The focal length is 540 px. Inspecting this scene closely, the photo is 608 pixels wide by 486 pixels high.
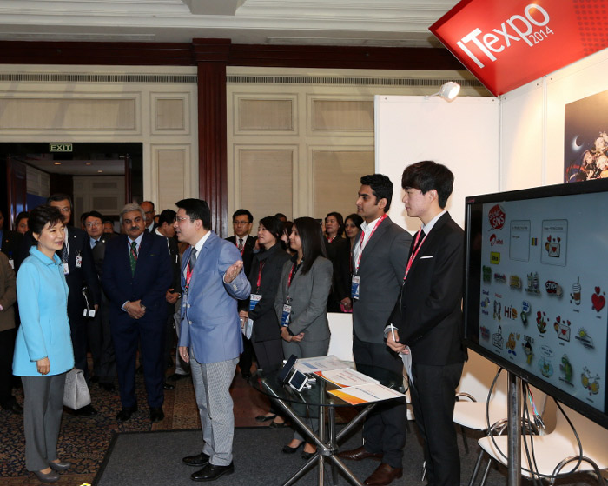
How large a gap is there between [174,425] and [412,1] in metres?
5.04

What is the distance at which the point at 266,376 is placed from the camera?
2.74 metres

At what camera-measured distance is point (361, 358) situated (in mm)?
3205

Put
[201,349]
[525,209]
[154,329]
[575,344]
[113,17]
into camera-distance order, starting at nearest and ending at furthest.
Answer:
[575,344] < [525,209] < [201,349] < [154,329] < [113,17]

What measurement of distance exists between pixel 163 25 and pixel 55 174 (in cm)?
265

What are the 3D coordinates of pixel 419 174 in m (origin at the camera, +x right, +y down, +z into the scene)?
(0.54, -0.32, 2.51)

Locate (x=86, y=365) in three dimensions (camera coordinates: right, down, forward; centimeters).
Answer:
(-175, 99, 437)

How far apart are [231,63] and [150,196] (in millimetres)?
1984

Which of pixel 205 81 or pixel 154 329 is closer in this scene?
pixel 154 329

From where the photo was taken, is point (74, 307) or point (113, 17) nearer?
point (74, 307)

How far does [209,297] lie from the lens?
2.95 metres

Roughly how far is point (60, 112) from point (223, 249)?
16.2 feet

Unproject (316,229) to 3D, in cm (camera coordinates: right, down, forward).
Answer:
(8, -9, 338)

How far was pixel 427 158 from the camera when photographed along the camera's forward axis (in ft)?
12.9

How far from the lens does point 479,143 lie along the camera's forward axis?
397 cm

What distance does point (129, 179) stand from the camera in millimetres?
7016

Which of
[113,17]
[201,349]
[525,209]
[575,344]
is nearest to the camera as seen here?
[575,344]

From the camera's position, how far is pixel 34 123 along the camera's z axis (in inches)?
267

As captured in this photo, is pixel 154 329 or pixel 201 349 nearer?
pixel 201 349

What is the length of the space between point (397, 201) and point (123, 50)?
15.0 feet

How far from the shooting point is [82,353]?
429 cm

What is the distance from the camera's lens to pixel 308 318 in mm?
3238

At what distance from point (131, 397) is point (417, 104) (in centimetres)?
302
